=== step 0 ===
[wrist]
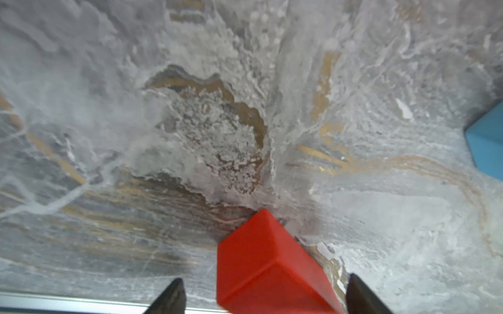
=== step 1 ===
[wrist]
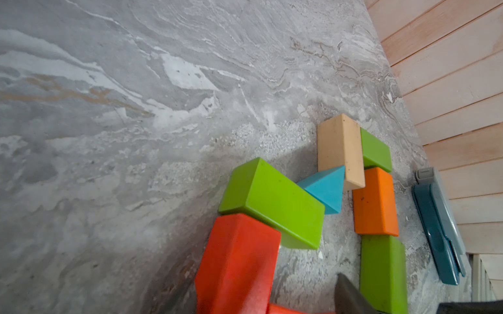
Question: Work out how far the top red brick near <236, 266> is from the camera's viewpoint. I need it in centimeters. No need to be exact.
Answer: 10 centimetres

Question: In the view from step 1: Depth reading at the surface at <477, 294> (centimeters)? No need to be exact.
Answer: 41 centimetres

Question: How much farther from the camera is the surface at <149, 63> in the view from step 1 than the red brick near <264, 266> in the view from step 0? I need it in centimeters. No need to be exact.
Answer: 5 centimetres

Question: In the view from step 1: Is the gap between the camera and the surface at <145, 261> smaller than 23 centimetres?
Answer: yes

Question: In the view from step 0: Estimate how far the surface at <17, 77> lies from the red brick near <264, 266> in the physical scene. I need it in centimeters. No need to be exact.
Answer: 9 centimetres

